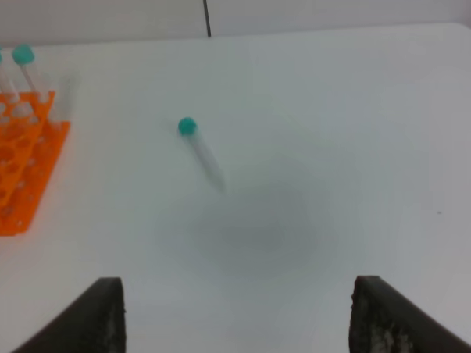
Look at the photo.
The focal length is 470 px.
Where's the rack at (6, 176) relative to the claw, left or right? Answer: Hmm, left.
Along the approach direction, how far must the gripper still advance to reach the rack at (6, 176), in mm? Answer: I'd say 347 mm.
